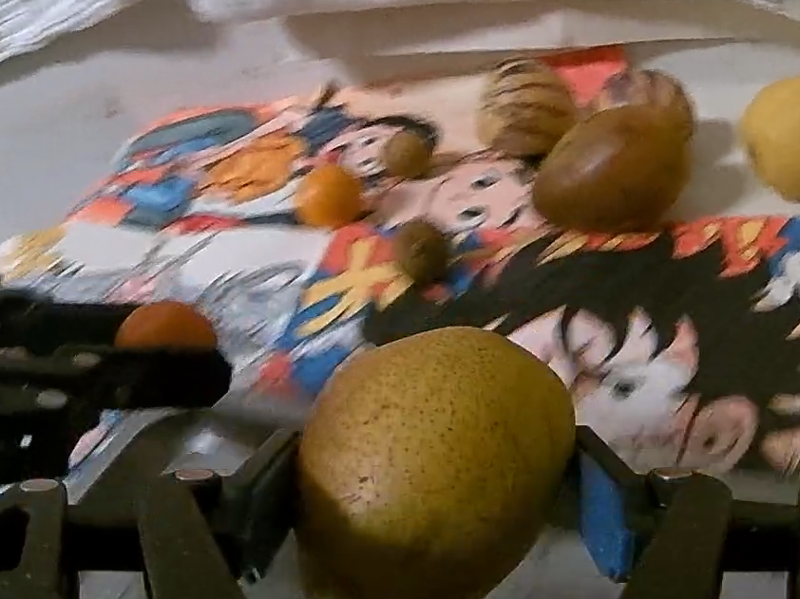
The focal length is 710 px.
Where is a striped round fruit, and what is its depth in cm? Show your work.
Position in the image: (528, 108)
Endpoints: (512, 156), (543, 63)
Apparent size = √((543 - 512)² + (156 - 63)²) = 98 px
True size ≈ 5.1 cm
Distance from the camera = focal length × true size / apparent size = 710 × 5.1 / 98 = 36.9 cm
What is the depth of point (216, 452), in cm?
25.0
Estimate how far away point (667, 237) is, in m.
0.292
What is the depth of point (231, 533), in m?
0.090
